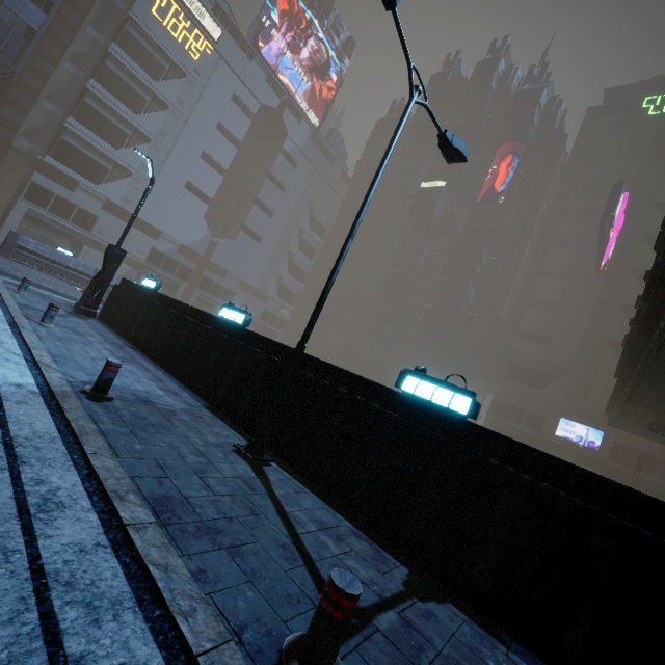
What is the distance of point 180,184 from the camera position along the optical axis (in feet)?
181

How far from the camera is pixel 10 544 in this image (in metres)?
2.14

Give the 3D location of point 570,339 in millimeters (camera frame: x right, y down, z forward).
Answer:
(38033, 1077, 53031)

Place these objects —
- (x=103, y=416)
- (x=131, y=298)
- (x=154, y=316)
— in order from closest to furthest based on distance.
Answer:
(x=103, y=416) < (x=154, y=316) < (x=131, y=298)

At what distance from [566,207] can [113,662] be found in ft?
253

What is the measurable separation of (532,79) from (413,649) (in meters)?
101

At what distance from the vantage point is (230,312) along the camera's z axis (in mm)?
8930

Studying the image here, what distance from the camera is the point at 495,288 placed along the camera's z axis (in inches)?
2576

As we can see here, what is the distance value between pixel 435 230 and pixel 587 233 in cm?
2686

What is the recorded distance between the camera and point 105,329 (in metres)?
12.0

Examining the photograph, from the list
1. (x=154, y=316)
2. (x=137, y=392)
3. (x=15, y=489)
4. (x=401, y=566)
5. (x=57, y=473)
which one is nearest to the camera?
(x=15, y=489)

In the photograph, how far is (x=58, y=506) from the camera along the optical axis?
2646mm

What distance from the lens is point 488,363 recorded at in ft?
204

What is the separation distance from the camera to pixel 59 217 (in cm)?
4506

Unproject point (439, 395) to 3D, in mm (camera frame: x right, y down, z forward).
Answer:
(1614, 953, 5039)

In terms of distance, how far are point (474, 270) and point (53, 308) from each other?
213 feet

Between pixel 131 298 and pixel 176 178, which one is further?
pixel 176 178

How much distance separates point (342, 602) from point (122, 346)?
1057cm

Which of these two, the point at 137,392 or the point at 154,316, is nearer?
the point at 137,392

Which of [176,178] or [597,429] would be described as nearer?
[597,429]

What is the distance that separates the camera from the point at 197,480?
13.3ft

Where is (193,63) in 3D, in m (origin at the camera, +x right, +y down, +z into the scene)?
(-21.89, -42.38, 52.47)

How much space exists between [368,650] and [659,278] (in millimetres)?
13820
